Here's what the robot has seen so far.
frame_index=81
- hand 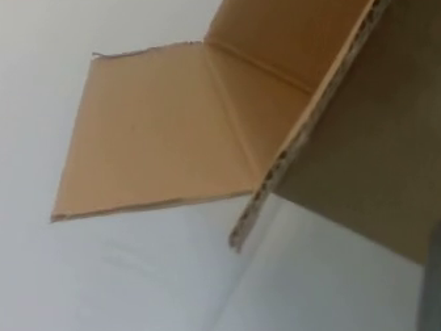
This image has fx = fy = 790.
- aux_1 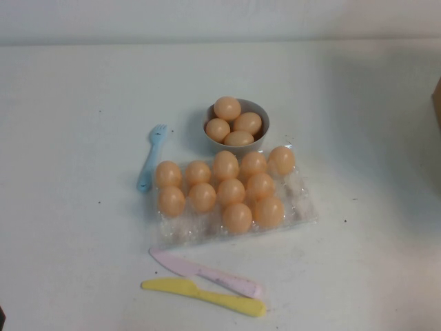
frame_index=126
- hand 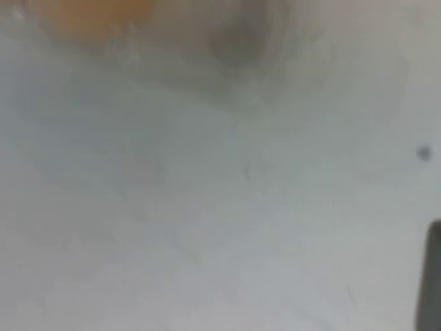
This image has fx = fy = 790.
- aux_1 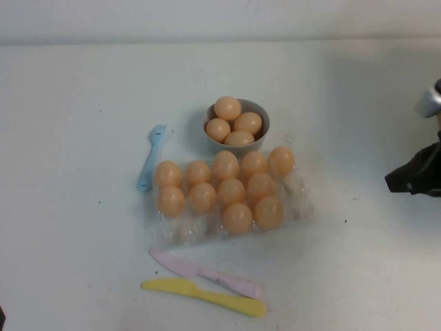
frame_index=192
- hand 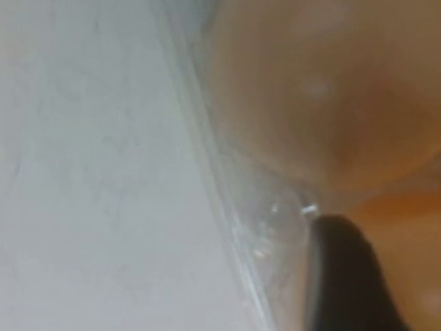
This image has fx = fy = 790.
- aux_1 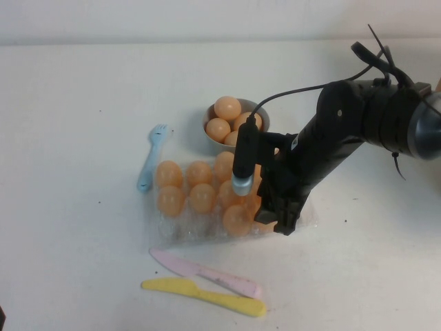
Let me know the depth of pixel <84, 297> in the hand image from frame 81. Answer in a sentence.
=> From the lens, pixel <84, 297> in the hand image from frame 81 is about 580 mm away.
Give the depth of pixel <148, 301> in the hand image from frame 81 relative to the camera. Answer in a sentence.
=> The z-distance from the camera to pixel <148, 301> in the hand image from frame 81 is 579 mm.
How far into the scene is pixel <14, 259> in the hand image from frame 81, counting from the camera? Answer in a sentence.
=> Pixel <14, 259> in the hand image from frame 81 has a depth from the camera of 579 mm.
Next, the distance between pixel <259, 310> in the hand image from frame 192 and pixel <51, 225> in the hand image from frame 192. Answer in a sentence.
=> Measured in 3D, the distance from pixel <259, 310> in the hand image from frame 192 to pixel <51, 225> in the hand image from frame 192 is 47 mm.
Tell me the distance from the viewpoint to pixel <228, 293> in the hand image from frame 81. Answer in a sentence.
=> From the lens, pixel <228, 293> in the hand image from frame 81 is about 574 mm away.
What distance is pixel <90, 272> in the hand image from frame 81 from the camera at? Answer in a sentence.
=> The camera's distance to pixel <90, 272> in the hand image from frame 81 comes out to 579 mm.
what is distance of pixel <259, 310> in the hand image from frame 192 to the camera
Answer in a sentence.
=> Relative to the camera, pixel <259, 310> in the hand image from frame 192 sits at a depth of 168 mm.
